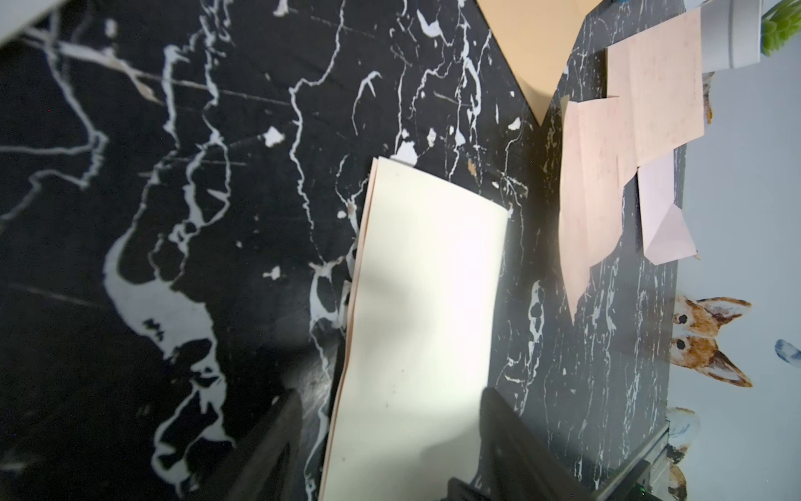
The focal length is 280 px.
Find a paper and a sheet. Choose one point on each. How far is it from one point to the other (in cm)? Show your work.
Paper: at (404, 441), depth ≈ 13.3 cm
Sheet: at (655, 61), depth ≈ 32.0 cm
Difference in the image plane ≈ 41.0 cm
Depth difference = 32.0 - 13.3 = 18.7 cm
Distance = √(difference in the image plane² + depth difference²) = √(41.0² + 18.7²) = 45.1 cm
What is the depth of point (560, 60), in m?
0.213
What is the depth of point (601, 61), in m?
0.268
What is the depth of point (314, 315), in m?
0.104
